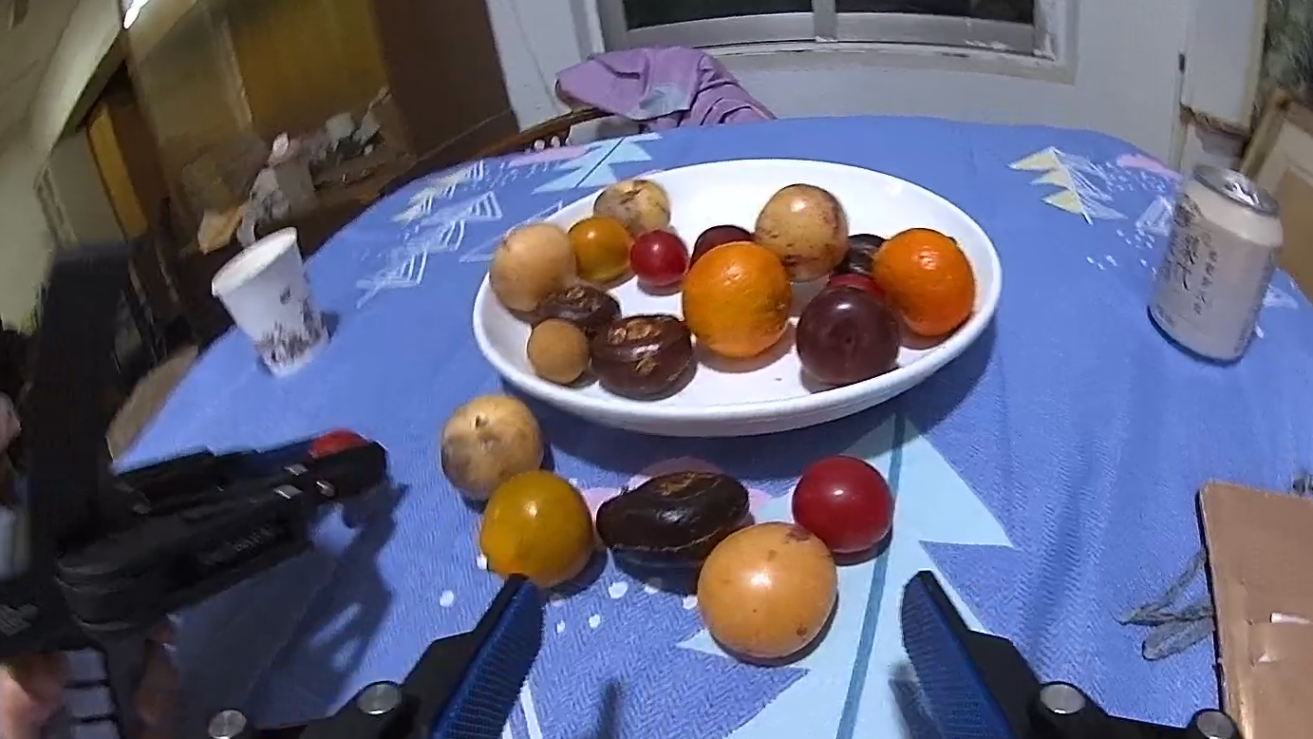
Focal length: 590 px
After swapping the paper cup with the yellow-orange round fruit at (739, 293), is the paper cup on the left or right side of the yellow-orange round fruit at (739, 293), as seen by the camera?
right

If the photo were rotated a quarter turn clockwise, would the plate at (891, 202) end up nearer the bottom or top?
bottom

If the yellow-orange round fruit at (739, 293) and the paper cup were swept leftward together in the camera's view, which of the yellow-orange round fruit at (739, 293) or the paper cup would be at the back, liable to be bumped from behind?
the yellow-orange round fruit

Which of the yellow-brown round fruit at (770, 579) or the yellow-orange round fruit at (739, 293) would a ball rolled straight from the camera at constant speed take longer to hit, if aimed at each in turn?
the yellow-orange round fruit

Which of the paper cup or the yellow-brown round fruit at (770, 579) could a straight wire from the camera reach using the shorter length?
the yellow-brown round fruit

